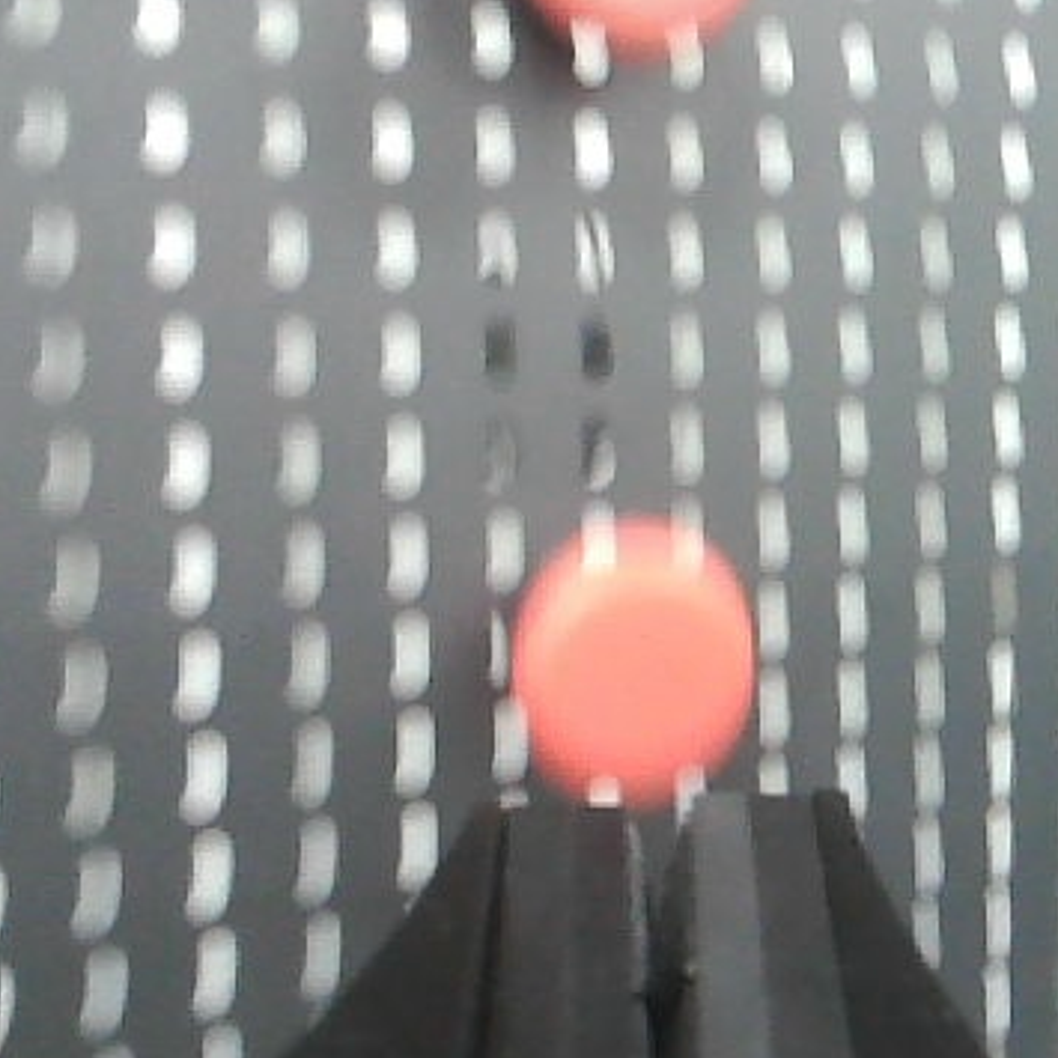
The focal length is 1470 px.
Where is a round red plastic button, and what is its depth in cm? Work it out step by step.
Position in the image: (633, 669)
Endpoints: (633, 520), (633, 806)
Span in the image = 806 - 520 = 286 px
True span ≈ 4.7 cm
Depth = focal length · true span / span in the image = 1470 · 4.7 / 286 = 24.2 cm
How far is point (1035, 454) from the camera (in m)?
0.27
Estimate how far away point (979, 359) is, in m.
0.26
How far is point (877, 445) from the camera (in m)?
0.26
